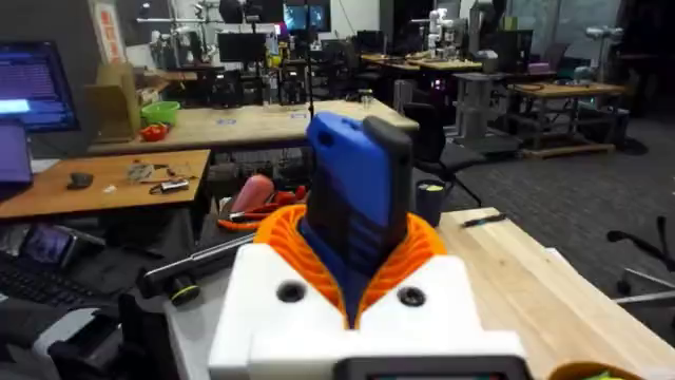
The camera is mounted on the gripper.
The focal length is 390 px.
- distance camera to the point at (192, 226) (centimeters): 126.2
